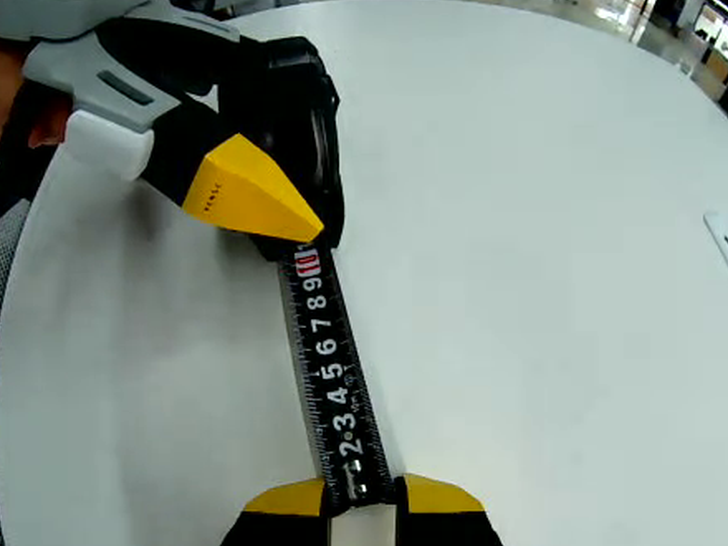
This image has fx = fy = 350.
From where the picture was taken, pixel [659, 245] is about 17.8 centimetres away.
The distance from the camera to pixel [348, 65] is 25.5 centimetres.
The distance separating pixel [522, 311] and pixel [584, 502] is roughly 9.9 centimetres.
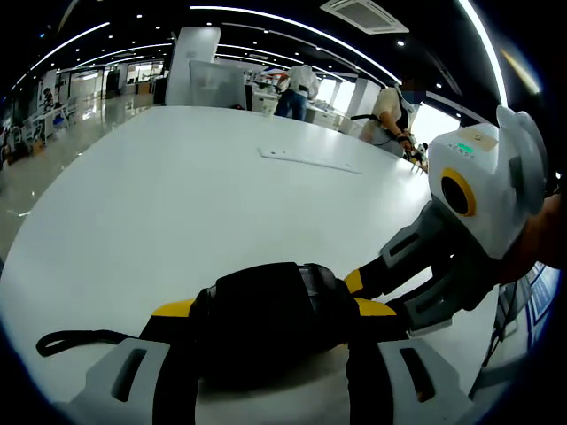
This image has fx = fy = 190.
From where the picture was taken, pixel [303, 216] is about 26.8 centimetres away.
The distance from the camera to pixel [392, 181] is 57.5 centimetres.
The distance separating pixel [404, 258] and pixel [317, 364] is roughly 10.9 centimetres.
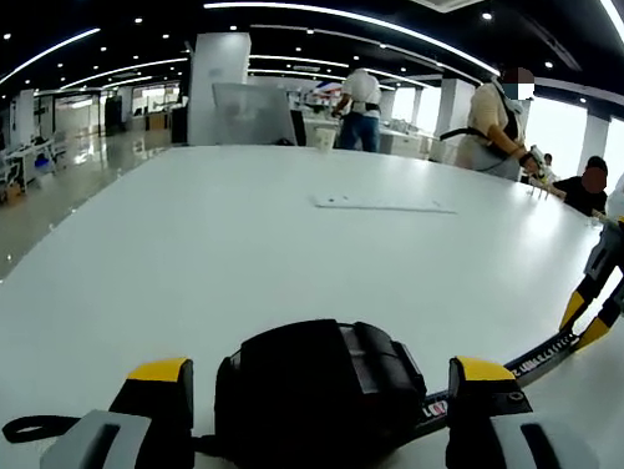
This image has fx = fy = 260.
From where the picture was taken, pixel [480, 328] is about 20.1 centimetres away.
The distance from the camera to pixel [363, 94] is 246.4 centimetres.
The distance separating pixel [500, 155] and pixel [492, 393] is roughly 159.3 centimetres.
